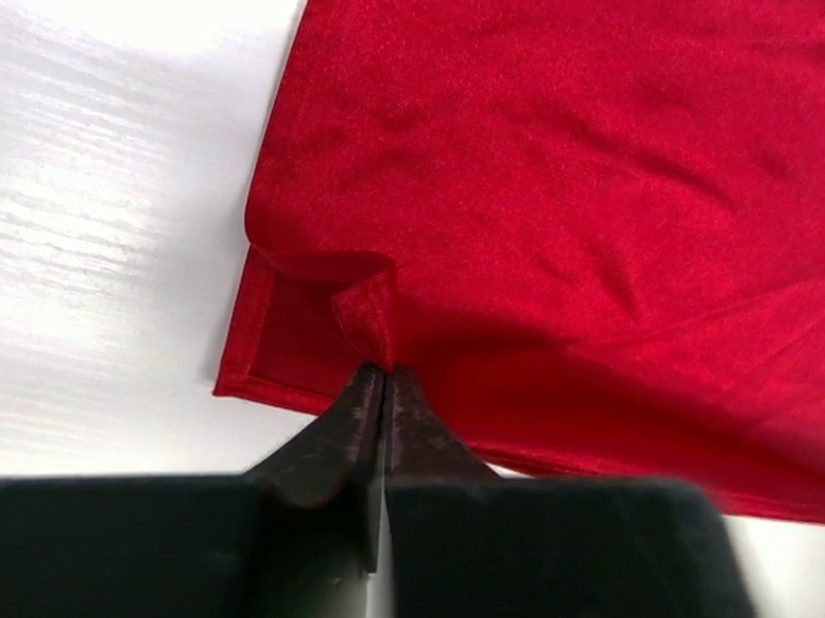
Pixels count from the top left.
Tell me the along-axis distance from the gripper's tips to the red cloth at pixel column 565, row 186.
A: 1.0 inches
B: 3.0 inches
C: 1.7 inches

B

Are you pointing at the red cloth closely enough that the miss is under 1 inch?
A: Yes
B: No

B

